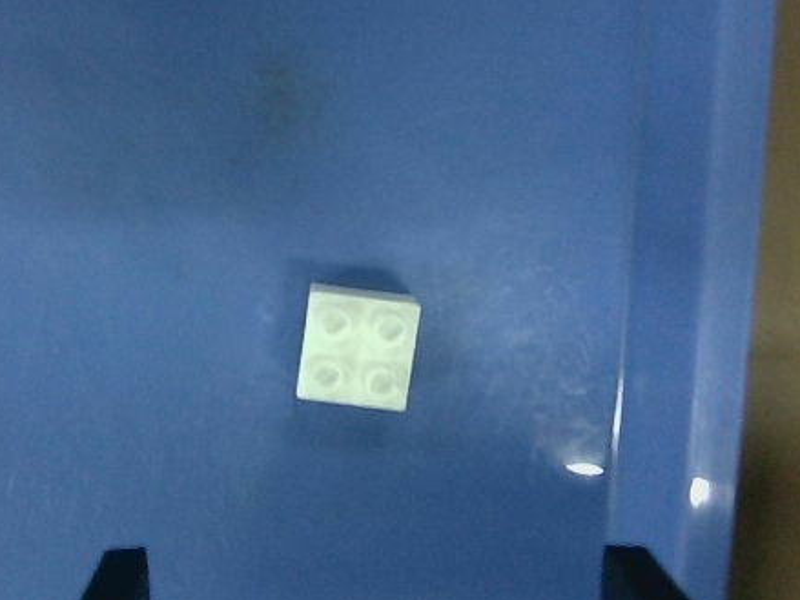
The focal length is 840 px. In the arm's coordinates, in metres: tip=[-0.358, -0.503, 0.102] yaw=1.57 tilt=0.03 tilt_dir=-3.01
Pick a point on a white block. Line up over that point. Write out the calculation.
White block: pixel (359, 334)
Spot straight below the gripper: (357, 412)
Error right in the image: about 0.000 m
Error up in the image: about 0.029 m
Image right, in the arm's axes = (cos(yaw), sin(yaw)) = (cos(1.57), sin(1.57)) = (0.001, 1.000)
Image up, in the arm's axes = (-sin(yaw), cos(yaw)) = (-1.000, 0.001)
Move = error right * image right + error up * image up = 0.000 * (0.001, 1.000) + 0.029 * (-1.000, 0.001) = (-0.029, 0.000) m
New position = tip + move = (-0.358, -0.503) + (-0.029, 0.000) = (-0.387, -0.503) m
Distance to move = sqrt((-0.029)^2 + 0.000^2) = 0.029 m
Lined up before the move (within 0.02 m)? 0.029 >= 0.02, so no
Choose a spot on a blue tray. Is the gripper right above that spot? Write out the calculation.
Blue tray: pixel (113, 86)
Spot straight below the gripper: (357, 412)
Error right in the image: about -0.073 m
Error up in the image: about 0.104 m
Image right, in the arm's axes = (cos(yaw), sin(yaw)) = (cos(1.57), sin(1.57)) = (0.001, 1.000)
Image up, in the arm's axes = (-sin(yaw), cos(yaw)) = (-1.000, 0.001)
Move = error right * image right + error up * image up = -0.073 * (0.001, 1.000) + 0.104 * (-1.000, 0.001) = (-0.104, -0.073) m
New position = tip + move = (-0.358, -0.503) + (-0.104, -0.073) = (-0.462, -0.576) m
Distance to move = sqrt((-0.104)^2 + (-0.073)^2) = 0.127 m
Lined up (within 0.02 m)? 0.127 >= 0.02, so no
